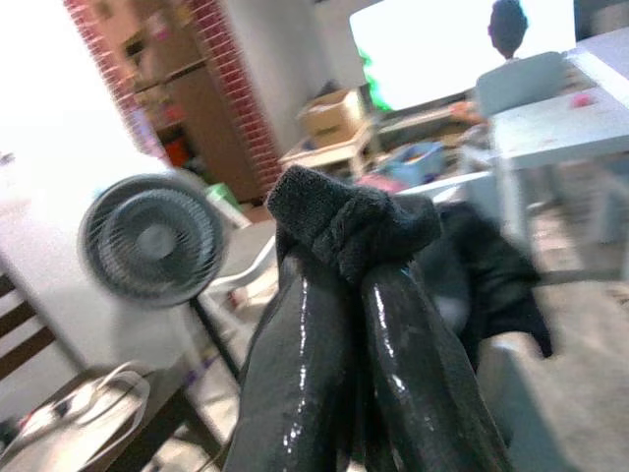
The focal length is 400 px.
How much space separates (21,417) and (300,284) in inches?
50.56

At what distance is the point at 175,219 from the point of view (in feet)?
2.462

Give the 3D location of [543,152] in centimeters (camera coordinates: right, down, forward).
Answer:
(60.8, -22.1, 107.2)

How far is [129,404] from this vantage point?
80.7 centimetres

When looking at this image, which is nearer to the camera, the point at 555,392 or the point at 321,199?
the point at 321,199

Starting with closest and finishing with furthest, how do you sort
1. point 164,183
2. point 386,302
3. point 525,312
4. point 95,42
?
1. point 386,302
2. point 525,312
3. point 164,183
4. point 95,42

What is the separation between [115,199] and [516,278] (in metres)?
0.660

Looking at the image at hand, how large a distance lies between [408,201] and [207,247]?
2.380 ft

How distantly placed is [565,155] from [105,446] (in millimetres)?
1253

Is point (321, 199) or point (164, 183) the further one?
point (164, 183)

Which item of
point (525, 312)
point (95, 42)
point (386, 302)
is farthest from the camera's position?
point (95, 42)

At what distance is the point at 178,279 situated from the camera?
75.5 cm

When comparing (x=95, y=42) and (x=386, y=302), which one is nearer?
(x=386, y=302)

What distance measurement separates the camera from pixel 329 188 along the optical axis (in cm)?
7.8

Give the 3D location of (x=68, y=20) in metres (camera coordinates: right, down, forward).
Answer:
(-0.785, -0.674, 1.245)

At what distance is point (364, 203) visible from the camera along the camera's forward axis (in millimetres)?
74

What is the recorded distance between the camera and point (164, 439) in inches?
29.38

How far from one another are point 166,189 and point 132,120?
33.07 inches

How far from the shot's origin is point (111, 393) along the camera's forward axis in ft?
2.819

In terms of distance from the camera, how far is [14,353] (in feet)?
2.894

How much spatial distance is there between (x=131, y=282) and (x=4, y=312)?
1.560ft

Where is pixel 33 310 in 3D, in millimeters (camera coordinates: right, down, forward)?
(-665, 177, 926)

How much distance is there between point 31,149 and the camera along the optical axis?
111.9 centimetres
